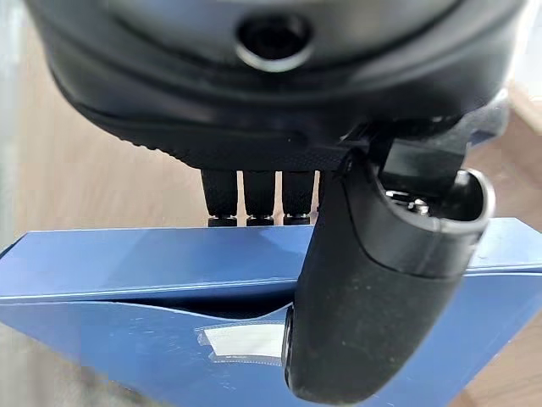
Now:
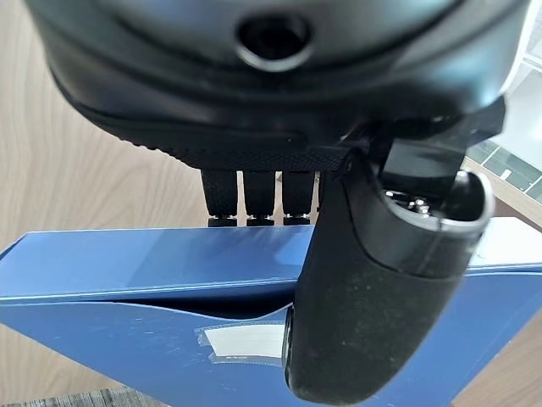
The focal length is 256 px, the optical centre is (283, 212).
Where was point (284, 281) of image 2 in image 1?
moved
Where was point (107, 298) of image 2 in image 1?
moved
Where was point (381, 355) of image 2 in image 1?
on the gripper
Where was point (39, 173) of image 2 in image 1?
hidden
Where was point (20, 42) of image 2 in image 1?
out of view
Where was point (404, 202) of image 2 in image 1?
on the gripper
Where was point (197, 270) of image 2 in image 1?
moved
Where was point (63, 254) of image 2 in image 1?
hidden
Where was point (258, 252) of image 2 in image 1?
moved
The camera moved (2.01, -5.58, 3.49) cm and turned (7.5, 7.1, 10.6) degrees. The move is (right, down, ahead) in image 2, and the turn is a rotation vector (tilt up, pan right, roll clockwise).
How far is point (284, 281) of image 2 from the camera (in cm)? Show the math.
In image 1: it moved, so can't triangulate
Depth ≈ 10.3 cm
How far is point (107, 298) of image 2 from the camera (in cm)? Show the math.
In image 1: it moved, so can't triangulate
Depth ≈ 10.8 cm
